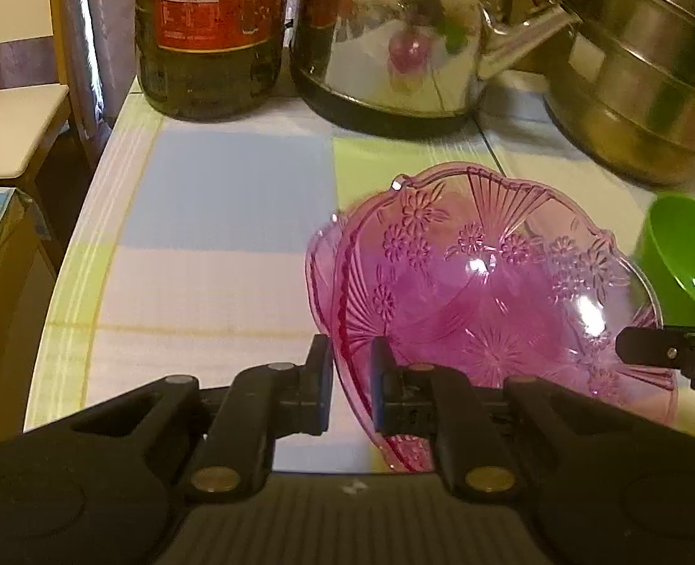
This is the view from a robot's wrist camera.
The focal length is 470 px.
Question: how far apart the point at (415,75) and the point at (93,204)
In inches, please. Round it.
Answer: 12 inches

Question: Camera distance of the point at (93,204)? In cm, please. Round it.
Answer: 35 centimetres

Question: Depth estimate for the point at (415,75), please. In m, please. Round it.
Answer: 0.41 metres

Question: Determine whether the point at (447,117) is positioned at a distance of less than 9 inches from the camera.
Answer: no

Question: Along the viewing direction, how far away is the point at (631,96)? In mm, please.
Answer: 404 millimetres

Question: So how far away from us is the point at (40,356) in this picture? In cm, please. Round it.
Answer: 26 centimetres

